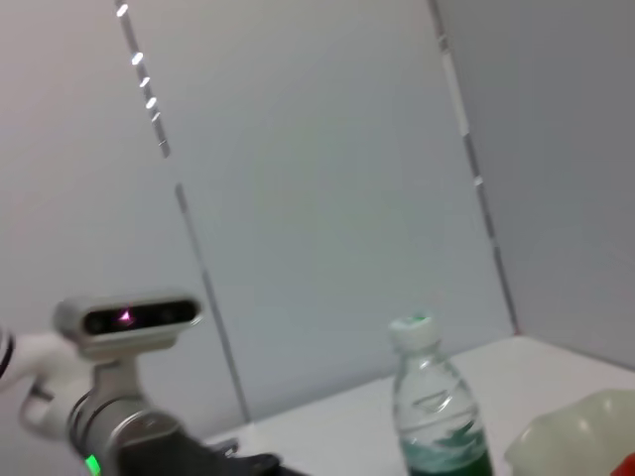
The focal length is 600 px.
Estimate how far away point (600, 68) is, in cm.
59.4
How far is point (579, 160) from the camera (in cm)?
66.0
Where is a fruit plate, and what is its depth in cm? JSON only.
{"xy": [585, 438], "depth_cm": 48.4}
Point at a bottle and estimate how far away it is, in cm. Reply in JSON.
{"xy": [435, 411], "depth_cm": 40.3}
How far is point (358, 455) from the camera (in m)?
0.635
